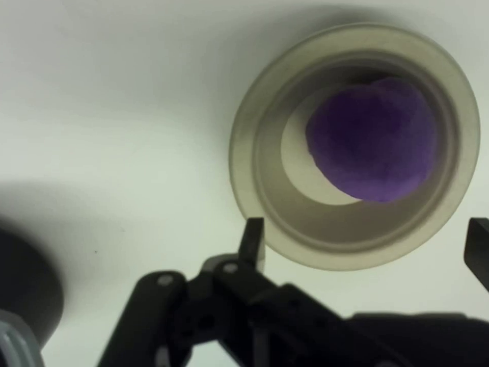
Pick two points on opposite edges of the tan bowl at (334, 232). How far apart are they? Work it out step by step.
Actual size ~ 14.5 cm
Opposite edges: (283, 54), (428, 238)
Size in pixels = sqrt((428 - 283)**2 + (238 - 54)**2) = 234 px
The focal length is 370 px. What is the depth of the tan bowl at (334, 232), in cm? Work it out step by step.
Distance = focal length * actual size / size in pixels = 370 * 14.5 / 234 = 22.9 cm
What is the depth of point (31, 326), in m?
0.221
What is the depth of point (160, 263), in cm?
27.9
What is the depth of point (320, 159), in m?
0.226
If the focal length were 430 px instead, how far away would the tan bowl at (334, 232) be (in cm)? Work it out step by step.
Distance = focal length * actual size / size in pixels = 430 * 14.5 / 234 = 26.6 cm
